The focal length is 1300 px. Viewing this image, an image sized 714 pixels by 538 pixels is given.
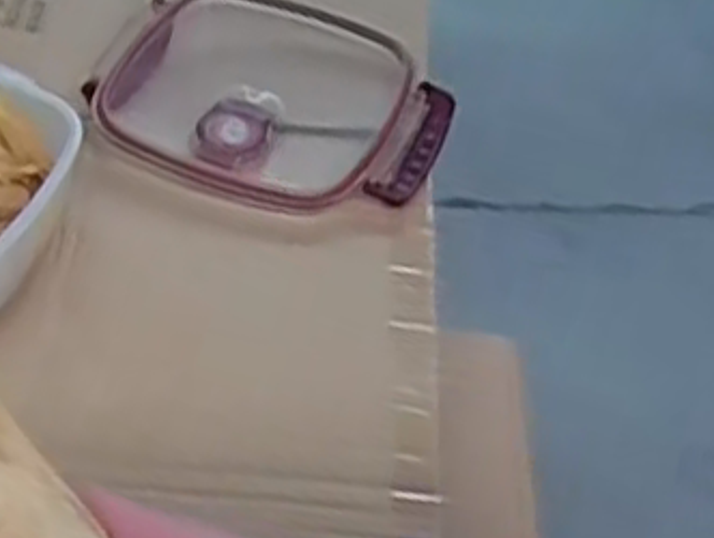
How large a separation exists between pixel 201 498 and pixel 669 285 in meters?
0.87

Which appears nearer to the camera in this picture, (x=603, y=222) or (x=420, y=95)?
(x=420, y=95)

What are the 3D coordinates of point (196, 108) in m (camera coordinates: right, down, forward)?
(-0.088, -0.088, 0.709)

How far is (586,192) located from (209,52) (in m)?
0.62

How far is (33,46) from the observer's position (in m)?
0.71

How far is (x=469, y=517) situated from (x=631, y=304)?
31.85 inches

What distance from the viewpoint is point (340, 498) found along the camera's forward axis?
54.5 cm

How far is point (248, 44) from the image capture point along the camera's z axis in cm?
71.3

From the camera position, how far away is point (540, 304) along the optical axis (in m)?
1.32

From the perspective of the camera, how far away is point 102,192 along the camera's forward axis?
641mm

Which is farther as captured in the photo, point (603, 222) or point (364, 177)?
point (603, 222)

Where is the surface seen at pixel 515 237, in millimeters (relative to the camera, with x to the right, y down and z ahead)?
(154, -30, 1294)

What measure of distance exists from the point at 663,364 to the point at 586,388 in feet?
0.26

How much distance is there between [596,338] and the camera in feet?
4.35

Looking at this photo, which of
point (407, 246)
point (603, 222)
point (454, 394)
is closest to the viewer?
point (454, 394)

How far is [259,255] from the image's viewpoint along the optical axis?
63.6 centimetres

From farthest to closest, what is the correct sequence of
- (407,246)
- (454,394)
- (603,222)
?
1. (603,222)
2. (407,246)
3. (454,394)

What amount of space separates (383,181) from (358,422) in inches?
6.22

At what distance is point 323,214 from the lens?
659 millimetres

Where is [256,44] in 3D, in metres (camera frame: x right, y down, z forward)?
(-0.055, -0.123, 0.712)

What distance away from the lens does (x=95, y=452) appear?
533mm

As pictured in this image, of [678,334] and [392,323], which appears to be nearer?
[392,323]

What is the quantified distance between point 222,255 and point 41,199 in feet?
0.30
